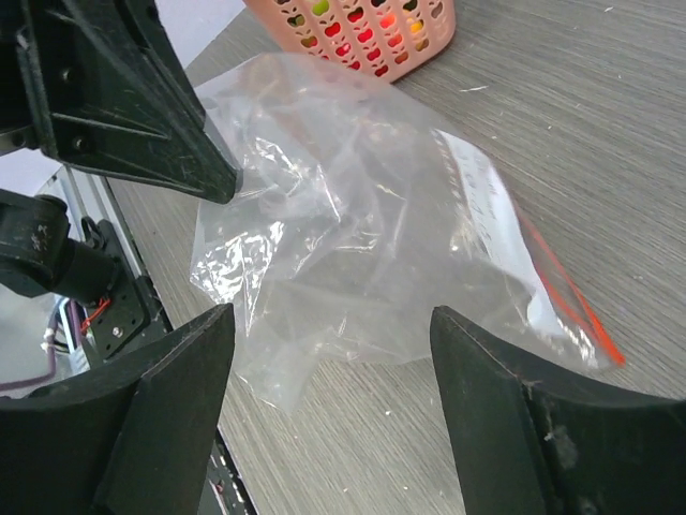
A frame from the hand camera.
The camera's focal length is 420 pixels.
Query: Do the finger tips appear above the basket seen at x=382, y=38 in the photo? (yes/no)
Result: No.
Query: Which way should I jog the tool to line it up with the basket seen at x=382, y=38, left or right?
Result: I'd say right.
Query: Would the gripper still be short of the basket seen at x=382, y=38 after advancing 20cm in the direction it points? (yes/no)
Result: yes
